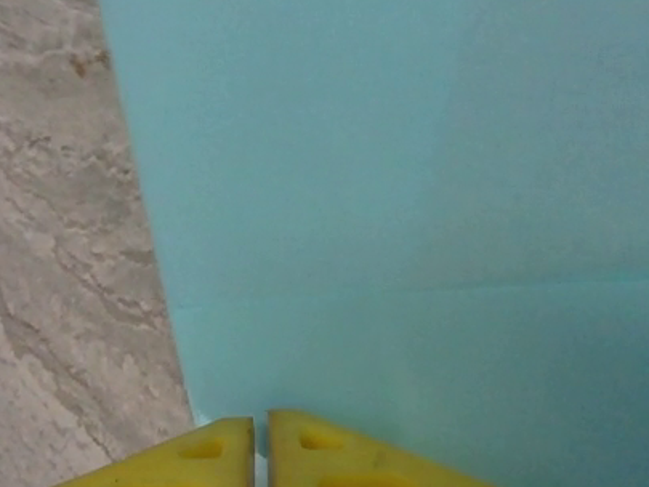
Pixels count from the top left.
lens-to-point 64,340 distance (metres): 0.120
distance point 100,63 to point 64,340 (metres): 0.054
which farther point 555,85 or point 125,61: point 125,61
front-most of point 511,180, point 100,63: point 511,180
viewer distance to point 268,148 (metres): 0.089
